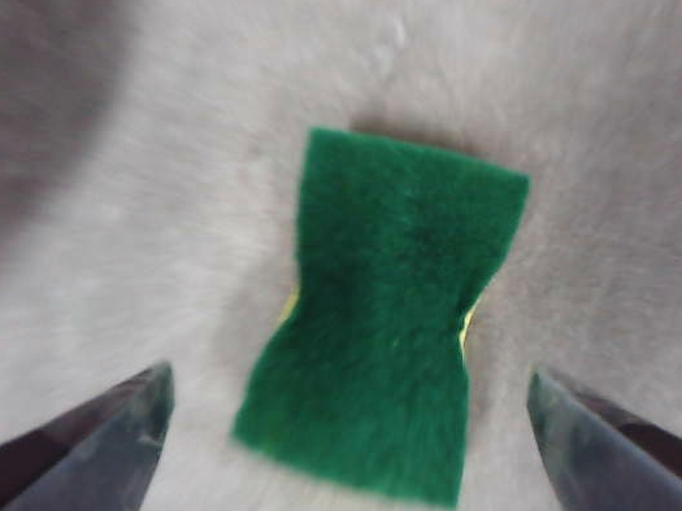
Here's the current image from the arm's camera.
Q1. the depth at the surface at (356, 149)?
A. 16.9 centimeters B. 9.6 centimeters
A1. A

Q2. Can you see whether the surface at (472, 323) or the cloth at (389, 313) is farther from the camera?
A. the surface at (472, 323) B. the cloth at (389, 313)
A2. A

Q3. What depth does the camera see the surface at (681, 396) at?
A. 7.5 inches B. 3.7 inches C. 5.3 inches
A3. A

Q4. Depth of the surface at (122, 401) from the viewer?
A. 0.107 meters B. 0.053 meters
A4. A

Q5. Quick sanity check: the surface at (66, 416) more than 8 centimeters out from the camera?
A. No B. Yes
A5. B

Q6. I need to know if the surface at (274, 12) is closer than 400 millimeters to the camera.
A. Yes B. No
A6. A

